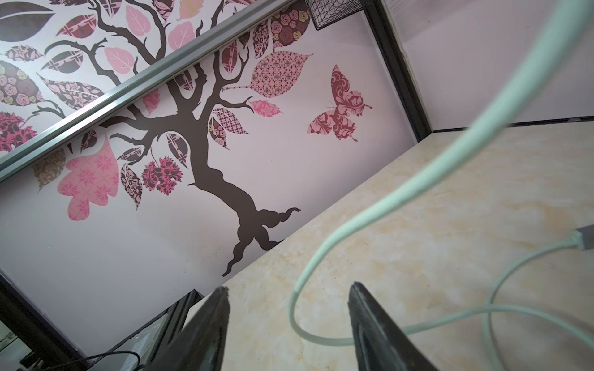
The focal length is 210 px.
1. How much is the distance from the spot at [494, 350] to the spot at [311, 182]?
A: 43 centimeters B: 20 centimeters C: 90 centimeters
A
2. If I'm looking through this camera, how far away is the spot at [216, 98]?
A: 49 centimeters B: 22 centimeters C: 33 centimeters D: 74 centimeters
A
3. Let me know the depth of the spot at [83, 225].
A: 79 centimeters B: 47 centimeters
B
